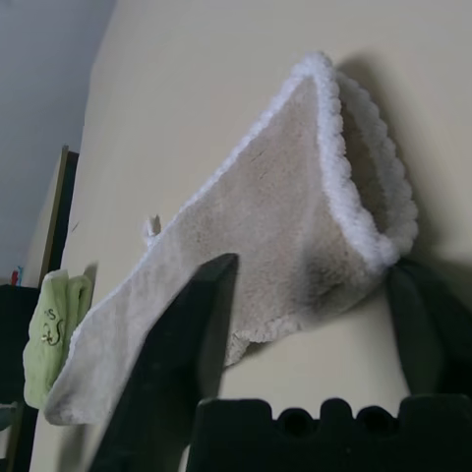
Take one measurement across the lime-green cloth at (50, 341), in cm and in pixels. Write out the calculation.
Actual size ~ 17.9 cm
Endpoints: (31, 405), (70, 278)
Apparent size = sqrt((70 - 31)**2 + (405 - 278)**2) = 133 px
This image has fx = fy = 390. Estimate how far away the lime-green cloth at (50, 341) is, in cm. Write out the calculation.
Depth = focal length * actual size / apparent size = 390 * 17.9 / 133 = 52.5 cm
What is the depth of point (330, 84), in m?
0.140
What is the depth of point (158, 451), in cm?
7.0
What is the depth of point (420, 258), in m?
0.123
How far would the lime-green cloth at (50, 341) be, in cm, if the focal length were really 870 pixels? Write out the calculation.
Depth = focal length * actual size / apparent size = 870 * 17.9 / 133 = 117.1 cm
